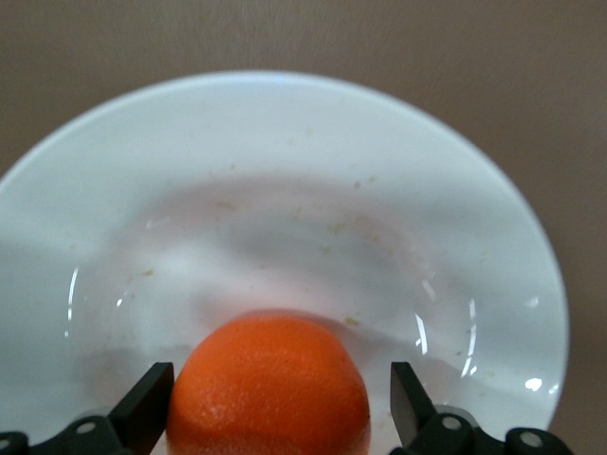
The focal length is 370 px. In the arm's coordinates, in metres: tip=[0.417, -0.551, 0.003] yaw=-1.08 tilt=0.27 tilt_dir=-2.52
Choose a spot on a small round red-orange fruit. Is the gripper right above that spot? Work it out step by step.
Small round red-orange fruit: at (268, 383)
Going straight down, the gripper lands at: (283, 367)
Error right in the picture ≈ -0.003 m
Error up in the picture ≈ 0.028 m, ignoring height (the point only appears below the landing spot because of the viewpoint)
Picture right, in the arm's axes = (cos(yaw), sin(yaw)) = (cos(-1.08), sin(-1.08)) = (0.471, -0.882)
Picture up, in the arm's axes = (-sin(yaw), cos(yaw)) = (0.882, 0.471)
Move = error right * picture right + error up * picture up = -0.003 * (0.471, -0.882) + 0.028 * (0.882, 0.471) = (0.023, 0.016) m
Goal = tip + move = (0.417, -0.551) + (0.023, 0.016) = (0.440, -0.535) m
Distance to move = sqrt(0.023^2 + 0.016^2) = 0.028 m
Lined up (within 0.02 m)? 0.028 >= 0.02, so no
